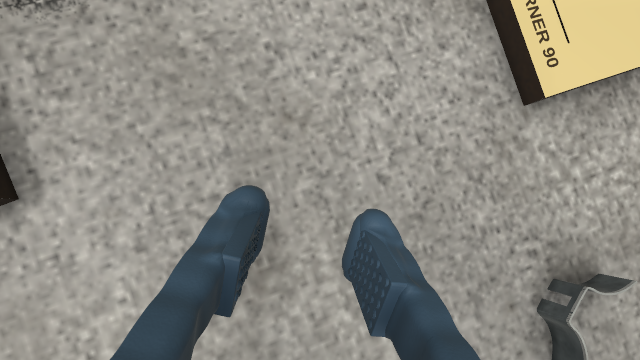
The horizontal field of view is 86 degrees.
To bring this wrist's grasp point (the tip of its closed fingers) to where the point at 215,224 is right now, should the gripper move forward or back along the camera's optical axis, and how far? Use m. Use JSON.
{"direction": "back", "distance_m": 0.027}

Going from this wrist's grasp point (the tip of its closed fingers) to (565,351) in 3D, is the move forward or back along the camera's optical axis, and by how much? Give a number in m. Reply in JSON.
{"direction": "forward", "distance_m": 0.076}

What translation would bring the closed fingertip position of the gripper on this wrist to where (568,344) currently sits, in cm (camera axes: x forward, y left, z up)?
(7.4, -15.6, -7.9)

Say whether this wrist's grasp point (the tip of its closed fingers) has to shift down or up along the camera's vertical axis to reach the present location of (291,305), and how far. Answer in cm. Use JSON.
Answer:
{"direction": "down", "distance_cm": 5.1}

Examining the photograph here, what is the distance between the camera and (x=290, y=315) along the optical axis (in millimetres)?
195

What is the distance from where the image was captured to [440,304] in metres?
0.10

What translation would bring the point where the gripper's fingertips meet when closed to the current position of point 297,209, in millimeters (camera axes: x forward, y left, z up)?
(67, 8, 3)

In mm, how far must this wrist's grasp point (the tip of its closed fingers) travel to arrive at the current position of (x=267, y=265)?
72

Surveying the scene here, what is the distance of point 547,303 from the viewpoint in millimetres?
216

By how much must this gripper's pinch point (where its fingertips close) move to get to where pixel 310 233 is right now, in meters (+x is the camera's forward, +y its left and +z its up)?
(0.067, 0.001, -0.011)

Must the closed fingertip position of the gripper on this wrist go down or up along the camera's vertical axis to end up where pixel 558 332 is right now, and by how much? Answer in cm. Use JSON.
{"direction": "down", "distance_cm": 7.5}

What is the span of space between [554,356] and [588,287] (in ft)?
0.17

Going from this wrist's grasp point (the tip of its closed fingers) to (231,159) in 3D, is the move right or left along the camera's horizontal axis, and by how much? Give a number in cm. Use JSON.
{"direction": "left", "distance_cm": 4.6}

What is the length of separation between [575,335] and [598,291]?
0.095 feet

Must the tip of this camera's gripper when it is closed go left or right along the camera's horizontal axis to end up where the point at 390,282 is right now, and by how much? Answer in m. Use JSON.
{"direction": "right", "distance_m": 0.026}

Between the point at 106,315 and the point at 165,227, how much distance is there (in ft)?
0.17

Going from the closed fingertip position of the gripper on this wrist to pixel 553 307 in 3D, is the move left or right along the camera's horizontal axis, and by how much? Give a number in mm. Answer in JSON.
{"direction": "right", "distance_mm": 148}

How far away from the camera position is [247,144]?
19.9cm

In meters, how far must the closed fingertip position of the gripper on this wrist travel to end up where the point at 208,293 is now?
0.06

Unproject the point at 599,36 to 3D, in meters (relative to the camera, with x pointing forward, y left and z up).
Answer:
(0.223, -0.182, 0.093)
